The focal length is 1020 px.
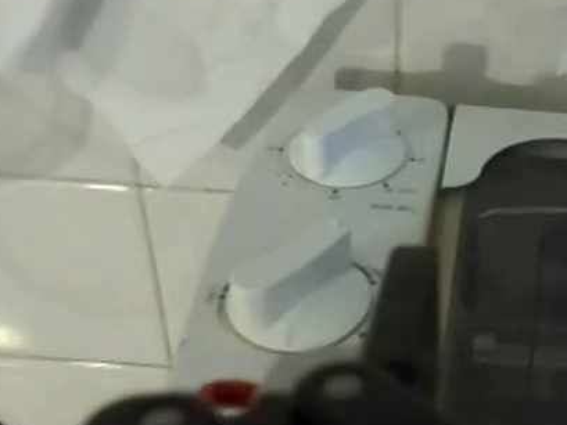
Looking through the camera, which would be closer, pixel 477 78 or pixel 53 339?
pixel 477 78

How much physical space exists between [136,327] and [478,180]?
215mm

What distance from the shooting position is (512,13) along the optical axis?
0.375 m

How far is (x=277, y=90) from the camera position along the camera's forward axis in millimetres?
416

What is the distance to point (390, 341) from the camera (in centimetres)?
12.8

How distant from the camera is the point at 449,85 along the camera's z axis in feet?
1.312

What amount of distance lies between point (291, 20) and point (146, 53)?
62mm

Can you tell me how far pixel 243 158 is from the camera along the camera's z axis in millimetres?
443

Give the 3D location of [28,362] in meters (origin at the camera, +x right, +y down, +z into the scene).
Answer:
(-0.121, 0.073, 0.549)

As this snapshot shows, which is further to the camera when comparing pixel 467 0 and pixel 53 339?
pixel 53 339

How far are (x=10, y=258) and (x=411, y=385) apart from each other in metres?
0.408

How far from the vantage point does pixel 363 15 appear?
1.282 ft

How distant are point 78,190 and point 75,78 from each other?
6.7 cm

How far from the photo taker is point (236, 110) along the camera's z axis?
1.292 ft

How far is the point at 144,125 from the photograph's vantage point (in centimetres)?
41.6

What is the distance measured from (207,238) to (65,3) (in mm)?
125

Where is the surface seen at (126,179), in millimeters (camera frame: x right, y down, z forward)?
(-64, -15, 466)

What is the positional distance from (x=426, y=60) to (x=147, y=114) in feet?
0.359

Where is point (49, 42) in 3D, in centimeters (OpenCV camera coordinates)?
(-8.4, -6.4, 40.6)

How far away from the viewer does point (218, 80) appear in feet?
1.293
